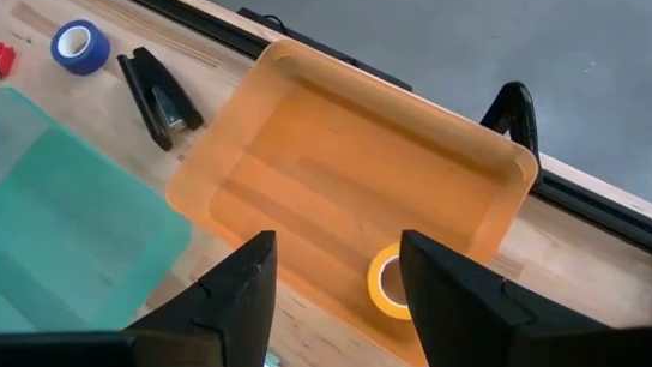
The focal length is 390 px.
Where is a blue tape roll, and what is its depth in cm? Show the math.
Pixel: (79, 47)
Edge pixels: (60, 28), (100, 68)
Size in pixels = √((100 - 60)² + (68 - 28)²) = 57 px
Physical size ≈ 7.0 cm
Depth = focal length · physical size / size in pixels = 390 · 7.0 / 57 = 47.9 cm
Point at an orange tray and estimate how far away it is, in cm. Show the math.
Pixel: (330, 161)
Edge pixels: (229, 101), (461, 252)
Size in pixels = √((461 - 229)² + (252 - 101)²) = 277 px
Physical size ≈ 24.9 cm
Depth = focal length · physical size / size in pixels = 390 · 24.9 / 277 = 35.1 cm
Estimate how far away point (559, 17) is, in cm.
135.9
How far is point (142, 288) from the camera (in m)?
0.376
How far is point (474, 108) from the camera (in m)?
1.296
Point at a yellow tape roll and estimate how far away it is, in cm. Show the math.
Pixel: (386, 287)
Edge pixels: (380, 251), (391, 317)
Size in pixels = √((391 - 380)² + (317 - 251)²) = 67 px
Physical size ≈ 5.3 cm
Depth = focal length · physical size / size in pixels = 390 · 5.3 / 67 = 30.9 cm
